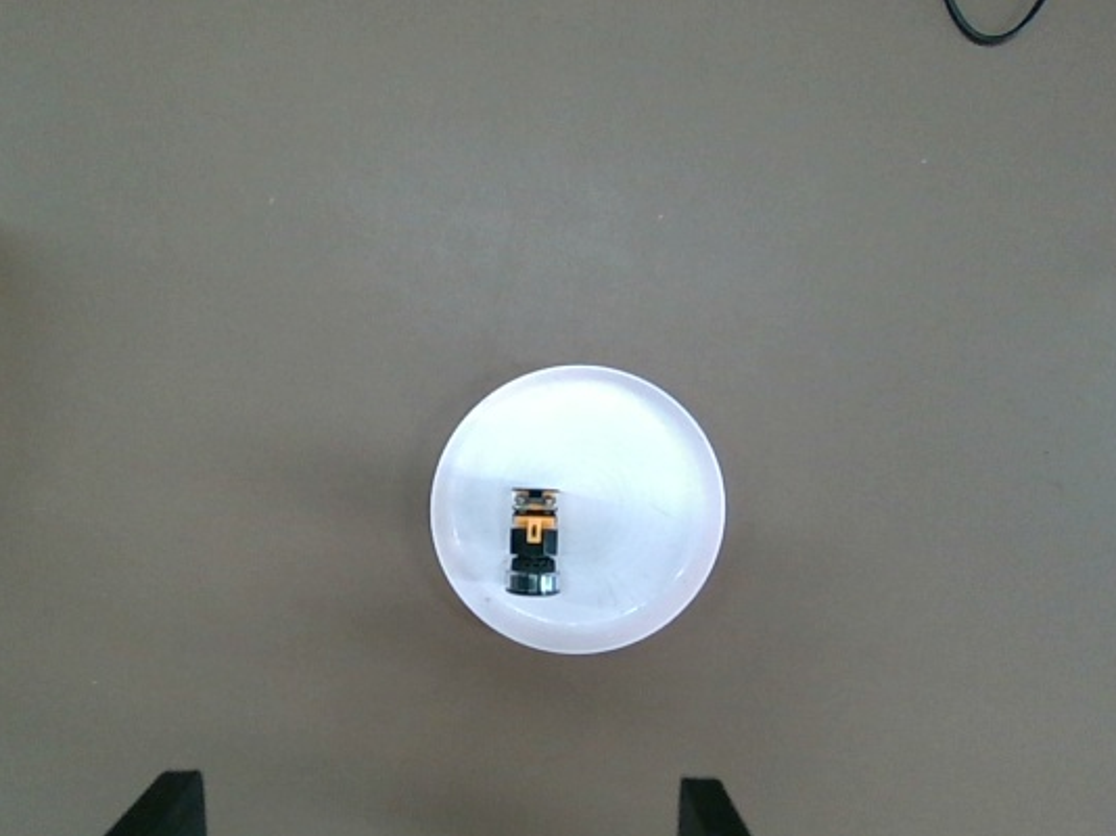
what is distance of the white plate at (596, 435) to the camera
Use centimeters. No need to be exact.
about 51 cm
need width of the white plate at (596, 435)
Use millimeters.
about 186 mm
